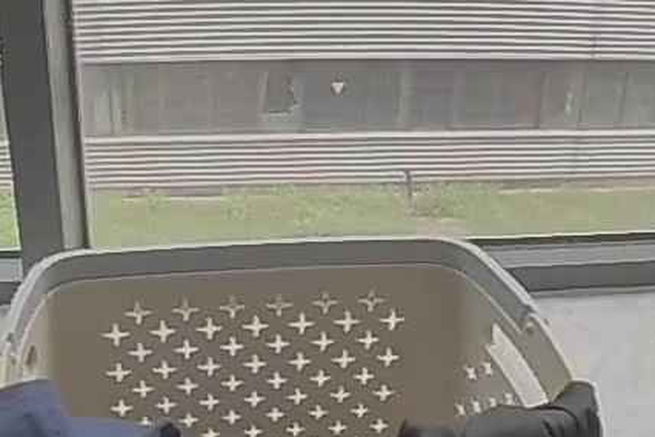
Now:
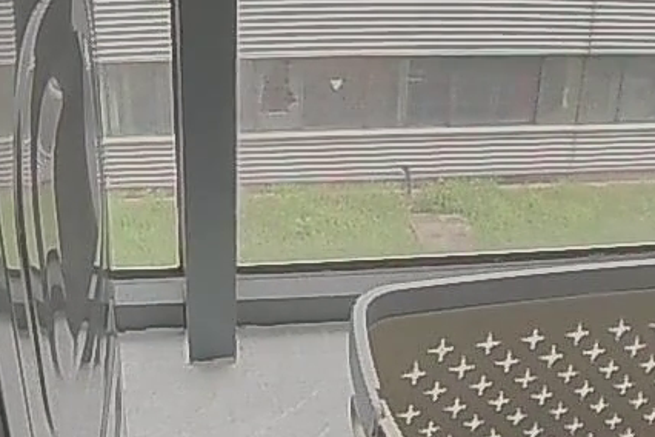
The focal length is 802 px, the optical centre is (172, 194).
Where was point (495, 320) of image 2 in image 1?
[192, 288]
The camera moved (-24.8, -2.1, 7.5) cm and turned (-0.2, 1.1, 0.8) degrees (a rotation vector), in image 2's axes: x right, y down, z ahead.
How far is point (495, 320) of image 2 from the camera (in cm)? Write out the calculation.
In image 1: (192, 288)
Lens distortion: too large to triangulate
Depth by eye ≈ 59.0 cm
